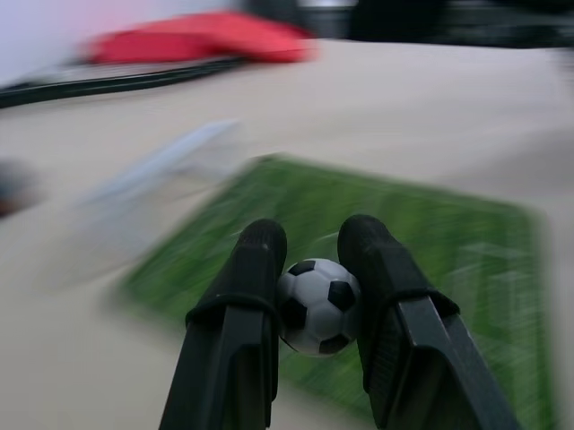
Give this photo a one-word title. Grip
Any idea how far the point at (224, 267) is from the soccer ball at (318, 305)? about 2.2 centimeters
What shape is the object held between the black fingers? Round, like a sphere
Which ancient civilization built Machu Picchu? The Inca
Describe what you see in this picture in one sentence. Two black gripper fingers hold a small black and white soccer ball above a green mat on a pale surface, with a blurry background that includes something red.
